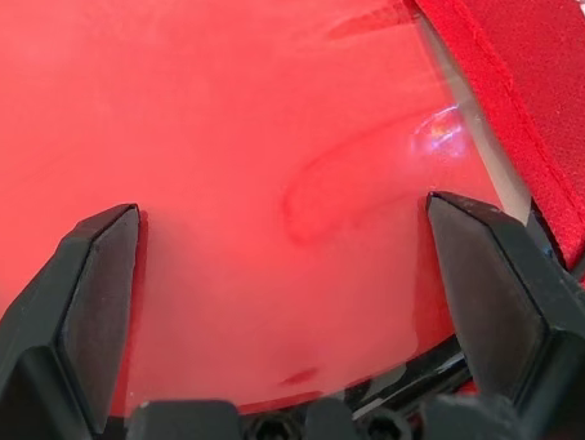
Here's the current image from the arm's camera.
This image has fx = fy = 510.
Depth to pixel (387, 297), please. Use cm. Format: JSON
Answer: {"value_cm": 12.7}
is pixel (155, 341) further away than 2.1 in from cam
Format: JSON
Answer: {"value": true}
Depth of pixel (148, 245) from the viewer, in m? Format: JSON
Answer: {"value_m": 0.129}
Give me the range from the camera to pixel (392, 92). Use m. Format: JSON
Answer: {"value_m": 0.150}
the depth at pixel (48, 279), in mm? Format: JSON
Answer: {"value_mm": 86}
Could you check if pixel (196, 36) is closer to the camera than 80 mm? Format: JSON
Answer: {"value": false}
